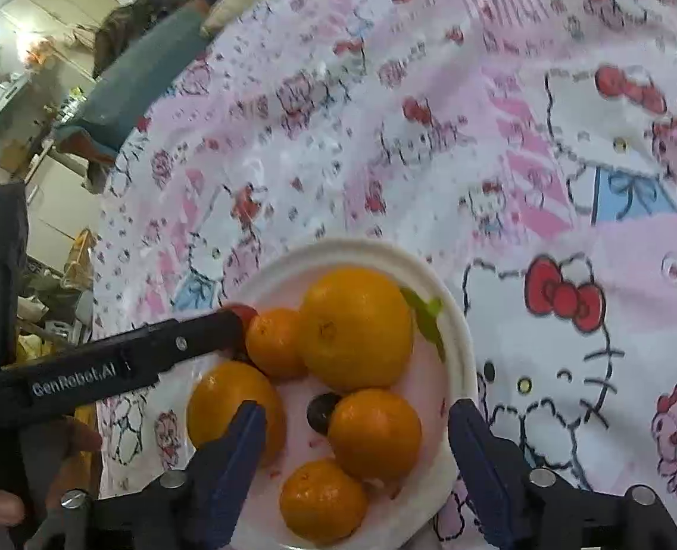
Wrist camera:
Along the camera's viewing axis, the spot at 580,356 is 5.0 in out.
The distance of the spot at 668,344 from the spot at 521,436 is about 3.0 in.
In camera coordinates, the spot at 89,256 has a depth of 68.6 in.
